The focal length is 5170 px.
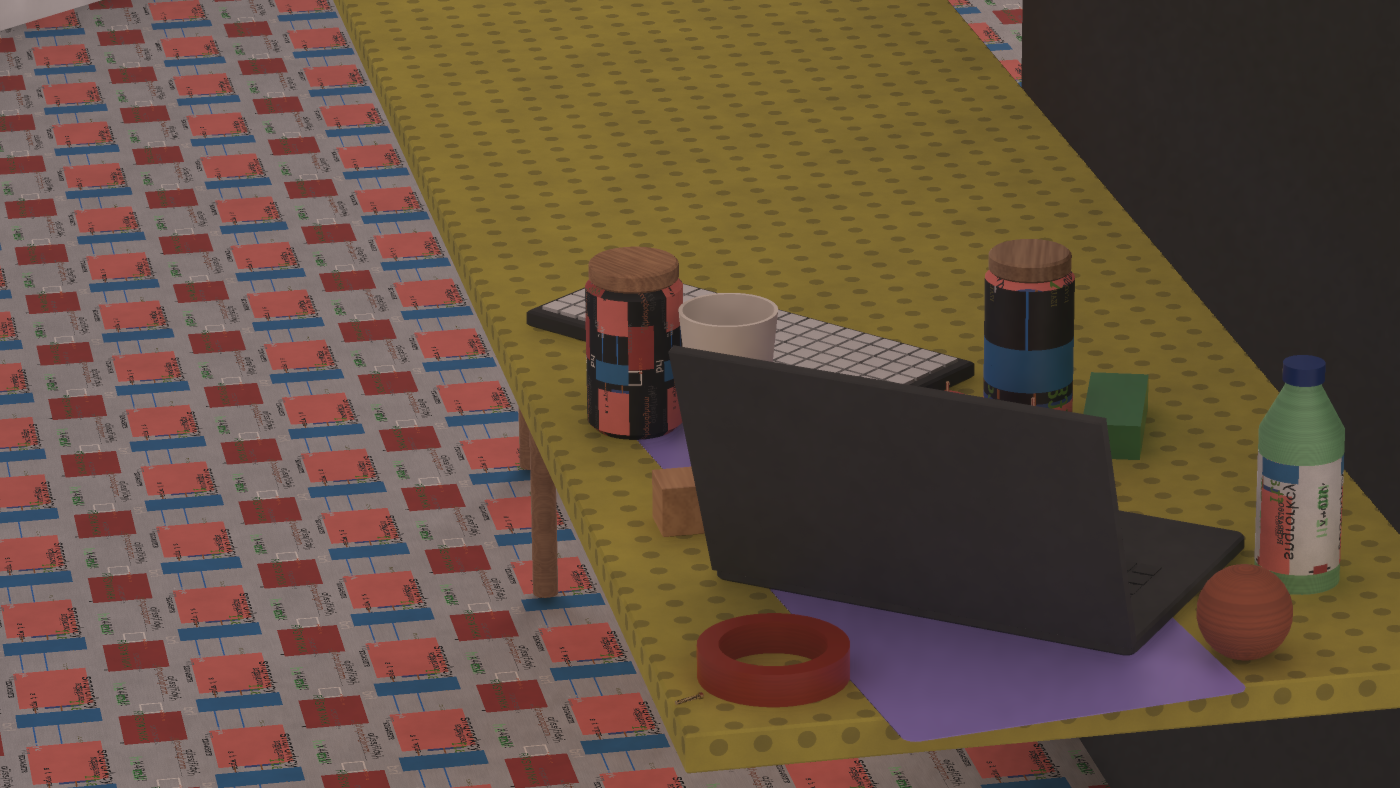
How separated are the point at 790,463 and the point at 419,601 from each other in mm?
2122

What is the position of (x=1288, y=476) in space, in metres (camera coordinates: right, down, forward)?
(0.417, 0.058, 3.663)

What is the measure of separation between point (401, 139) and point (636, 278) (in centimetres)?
84.6

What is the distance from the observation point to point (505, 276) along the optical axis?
14.229 feet

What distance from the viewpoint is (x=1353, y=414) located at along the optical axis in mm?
4339

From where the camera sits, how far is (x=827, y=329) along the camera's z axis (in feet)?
13.647

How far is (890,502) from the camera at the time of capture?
3.599 meters

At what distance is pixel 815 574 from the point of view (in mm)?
3679

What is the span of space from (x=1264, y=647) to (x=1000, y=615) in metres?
0.190

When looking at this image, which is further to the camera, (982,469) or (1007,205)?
(1007,205)

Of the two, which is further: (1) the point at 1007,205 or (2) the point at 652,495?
(1) the point at 1007,205

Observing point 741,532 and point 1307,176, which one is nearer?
point 741,532

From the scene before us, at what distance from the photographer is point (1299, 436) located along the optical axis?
11.983ft

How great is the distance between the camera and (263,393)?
630.2cm

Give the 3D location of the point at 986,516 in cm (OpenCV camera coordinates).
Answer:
(19.8, 8.4, 356.7)

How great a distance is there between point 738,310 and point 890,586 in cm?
38.6

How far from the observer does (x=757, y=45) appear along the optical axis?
16.213ft
